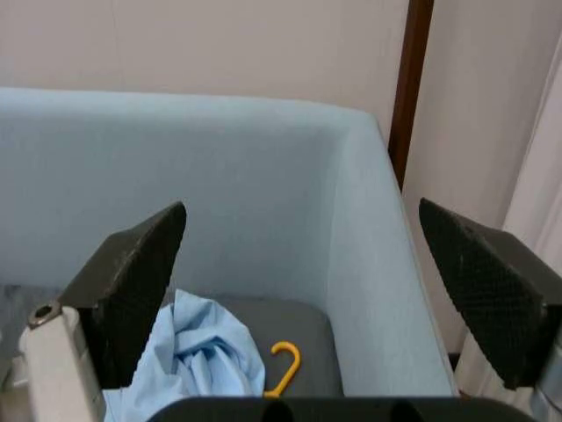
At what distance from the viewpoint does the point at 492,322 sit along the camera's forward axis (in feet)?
0.261

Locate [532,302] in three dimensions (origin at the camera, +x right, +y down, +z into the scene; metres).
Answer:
(0.061, 0.016, 0.067)

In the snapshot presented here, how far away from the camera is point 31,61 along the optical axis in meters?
0.441

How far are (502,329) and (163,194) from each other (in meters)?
0.368

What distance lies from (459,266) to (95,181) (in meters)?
0.411

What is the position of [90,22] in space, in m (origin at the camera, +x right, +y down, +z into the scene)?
(-0.286, -0.217, 0.427)

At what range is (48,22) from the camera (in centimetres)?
42.8

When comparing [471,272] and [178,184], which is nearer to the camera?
[471,272]

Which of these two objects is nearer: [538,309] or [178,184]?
[538,309]

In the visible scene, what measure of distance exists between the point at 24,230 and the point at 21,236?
1.2 centimetres

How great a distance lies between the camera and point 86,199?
0.375 meters

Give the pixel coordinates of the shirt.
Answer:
(198,361)

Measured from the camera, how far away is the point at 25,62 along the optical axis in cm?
44.3

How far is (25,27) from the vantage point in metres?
0.431

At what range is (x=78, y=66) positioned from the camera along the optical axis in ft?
1.450

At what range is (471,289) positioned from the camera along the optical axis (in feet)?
0.285

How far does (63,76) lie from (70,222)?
190 millimetres
